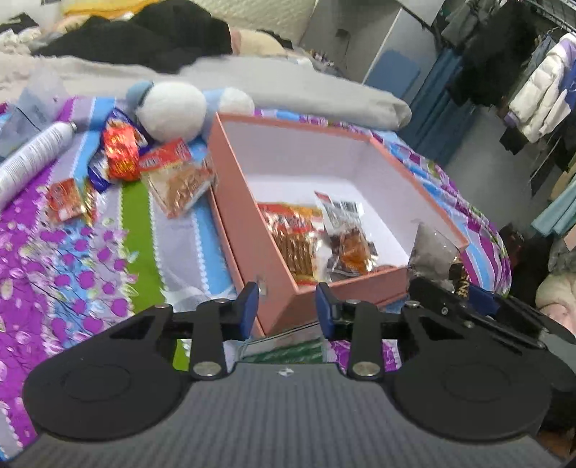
what depth is the point at (95, 54) at
In inches, please. A rough figure will do. Reply in plain English.
The point at (95, 54) is at a depth of 18 inches.

how far the point at (162, 218) from the point at (95, 54)
In inches, please. A rough figure will do. Reply in plain English.
The estimated distance from the point at (95, 54) to the point at (162, 218) is 22 inches.

Please report the distance between the lens and the point at (496, 260). In inches, please. A rough figure will do. Reply in plain English.
The distance between the lens and the point at (496, 260) is 25 inches.

